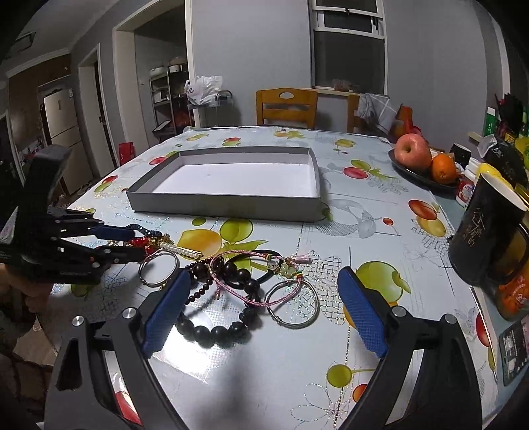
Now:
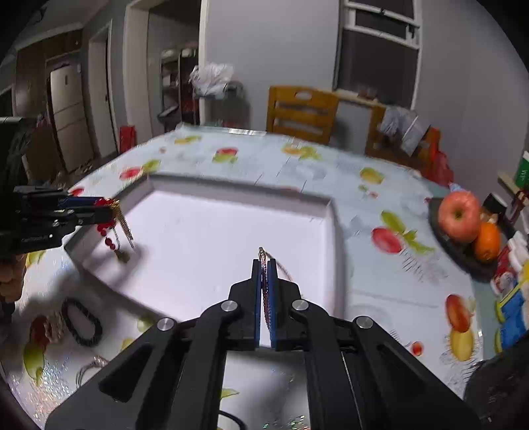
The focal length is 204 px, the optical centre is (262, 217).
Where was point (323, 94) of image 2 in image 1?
[303, 91]
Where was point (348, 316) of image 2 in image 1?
[329, 203]
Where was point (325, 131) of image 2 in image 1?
[309, 124]
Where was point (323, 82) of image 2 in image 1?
[303, 82]
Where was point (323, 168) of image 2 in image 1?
[306, 142]
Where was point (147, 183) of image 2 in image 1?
[179, 158]
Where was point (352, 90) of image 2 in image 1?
[329, 85]
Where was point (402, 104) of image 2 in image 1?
[375, 91]
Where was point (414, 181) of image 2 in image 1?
[381, 144]
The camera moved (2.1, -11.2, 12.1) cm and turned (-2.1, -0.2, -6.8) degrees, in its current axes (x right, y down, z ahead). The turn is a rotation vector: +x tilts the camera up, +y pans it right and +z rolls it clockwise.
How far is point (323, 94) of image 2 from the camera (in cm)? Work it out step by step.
Same point in image 1: (303, 91)
Lens distortion: too large to triangulate
Estimated depth ≈ 93.1 cm
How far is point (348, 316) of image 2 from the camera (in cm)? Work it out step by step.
Same point in image 1: (329, 203)
Lens distortion: too large to triangulate
Estimated depth ≈ 16.4 cm
